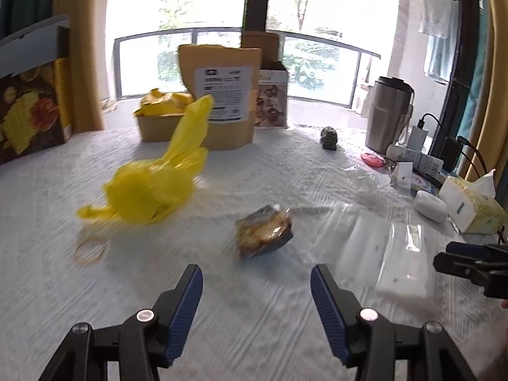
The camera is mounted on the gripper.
Which horizontal direction in the camera image points from the steel flask toward the crumpled snack wrapper: right or left?

Left.

From the camera's view, which side of the steel flask should you push, right or left, to slide it away from the crumpled snack wrapper?

Left.

If the picture were flipped upside down, would the crumpled snack wrapper be below the steel flask?

No.

If the camera swivels sideways, in which direction, right or left, is the crumpled yellow plastic bag at pixel 157,181 lost before it is ever centred?

Right.

If the rule is 'grab the crumpled snack wrapper unless it is farther from the camera than the steel flask', should the crumpled snack wrapper be grabbed?

Yes.

